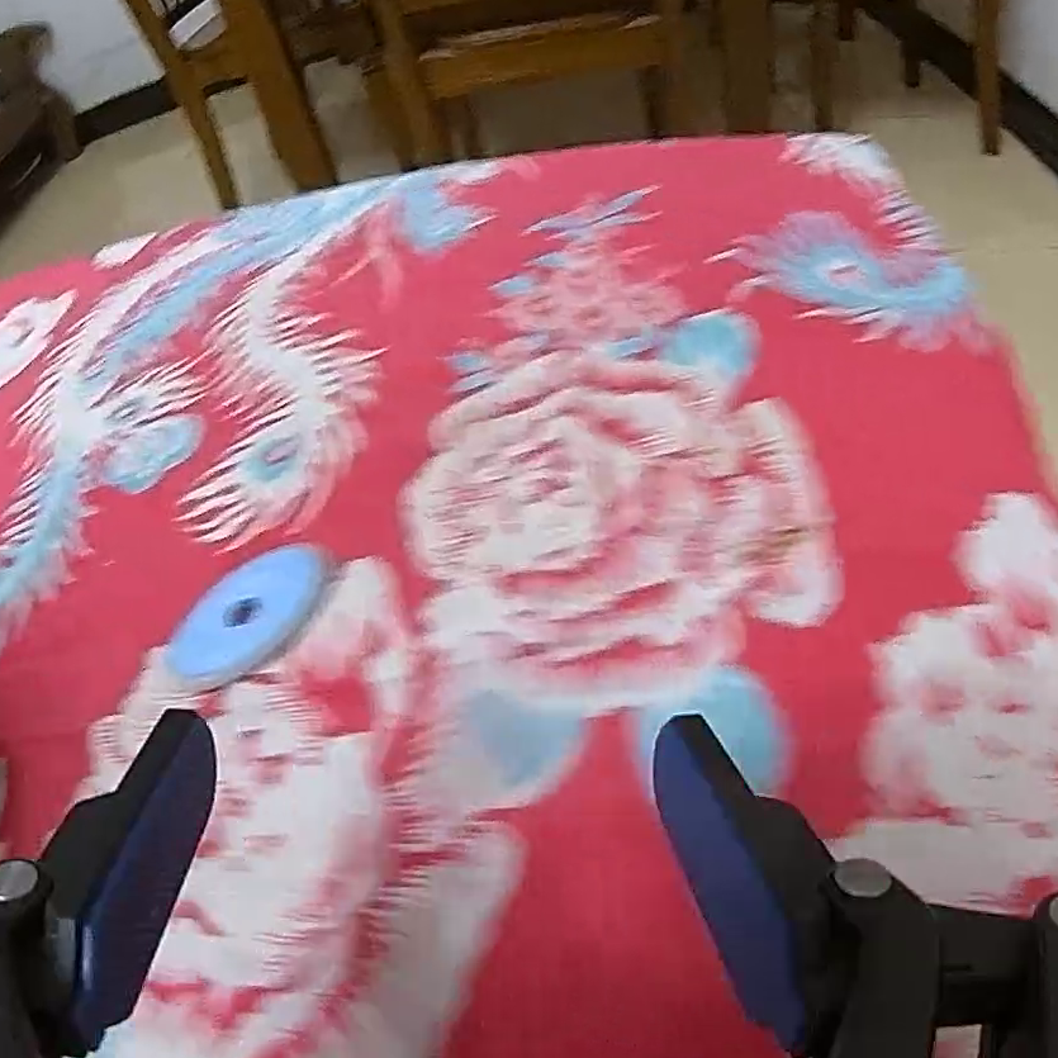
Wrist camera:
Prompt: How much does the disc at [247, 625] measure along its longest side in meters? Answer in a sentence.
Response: A ruler laid along the disc at [247, 625] would read about 0.052 m.

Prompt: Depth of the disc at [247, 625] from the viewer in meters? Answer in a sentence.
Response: The distance from the camera to the disc at [247, 625] is 0.203 m.

